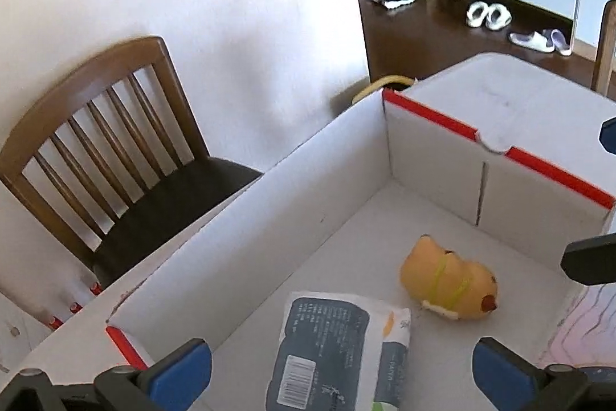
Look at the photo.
Q1. Estimate the true distance between the white cardboard box at pixel <335, 218> and the tan plush toy at pixel <456, 287>.
A1. It's about 132 mm.

Q2. Actual length of the tan plush toy at pixel <456, 287>, please.
A2. It's about 76 mm long.

Q3. How wide is the tan plush toy at pixel <456, 287>, for grasping purposes?
A3. I'd put it at 44 mm.

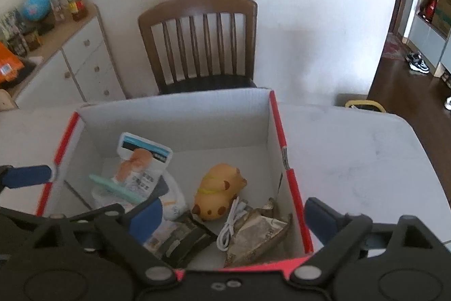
Q4. Estimate the true distance between the white box at pixel <235, 127> and the yellow plush toy at pixel <220, 186>.
A4. It's about 98 mm.

Q5. Actual length of the yellow plush toy at pixel <220, 186>, please.
A5. It's about 73 mm long.

Q6. How wide is the yellow plush toy at pixel <220, 186>, for grasping purposes?
A6. I'd put it at 45 mm.

